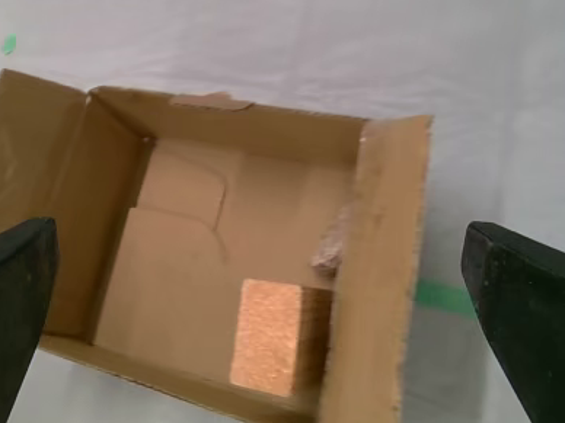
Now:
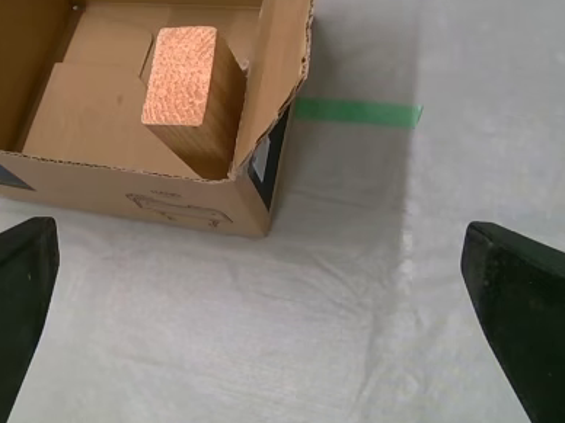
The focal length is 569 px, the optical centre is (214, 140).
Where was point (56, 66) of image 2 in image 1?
[130, 211]
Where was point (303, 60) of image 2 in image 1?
[394, 408]
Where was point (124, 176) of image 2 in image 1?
[212, 410]
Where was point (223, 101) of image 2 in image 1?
[306, 347]
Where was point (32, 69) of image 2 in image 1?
[109, 217]
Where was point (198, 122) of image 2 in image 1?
[286, 393]
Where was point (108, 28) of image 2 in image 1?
[180, 169]
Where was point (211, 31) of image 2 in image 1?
[297, 291]
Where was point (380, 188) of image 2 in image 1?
[458, 387]
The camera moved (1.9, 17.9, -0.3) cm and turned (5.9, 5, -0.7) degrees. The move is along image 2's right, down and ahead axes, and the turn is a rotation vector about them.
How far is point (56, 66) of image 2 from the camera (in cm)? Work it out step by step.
In image 1: (130, 211)
Lens distortion: small
Without the rotation = (130, 211) rotated by (-5.9, -5, 0.7) degrees = (75, 272)
Parallax in y = 272 - 66 = 206 px
Pixels from centre = 272 - 140 = 132 px
Depth = (focal length × move down - pixels from centre × move ahead) / parallax = (569 × 17.9 - 132 × (-0.3)) / 206 = (10185.1 - (-39.6)) / 206 = 10224.7 / 206 = 49.6 cm
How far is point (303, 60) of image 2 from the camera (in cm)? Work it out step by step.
In image 1: (394, 408)
Lens distortion: small
Without the rotation = (394, 408) rotated by (-5.9, -5, 0.7) degrees = (345, 478)
Parallax in y = 478 - 60 = 418 px
Pixels from centre = 478 - 140 = 338 px
Depth = (focal length × move down - pixels from centre × move ahead) / parallax = (569 × 17.9 - 338 × (-0.3)) / 418 = (10185.1 - (-101.4)) / 418 = 10286.5 / 418 = 24.6 cm
